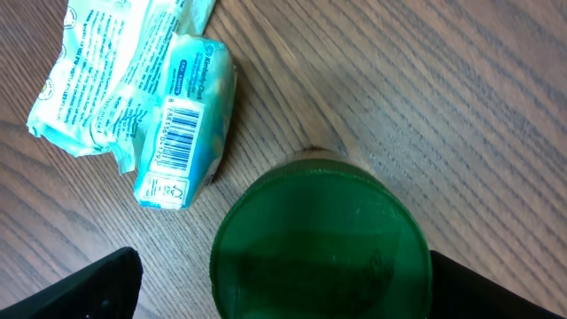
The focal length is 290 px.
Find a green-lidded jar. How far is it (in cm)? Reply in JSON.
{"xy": [320, 255], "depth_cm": 7.8}
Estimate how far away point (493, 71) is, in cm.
15.0
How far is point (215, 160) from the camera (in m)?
0.14
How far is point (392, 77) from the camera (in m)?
0.16
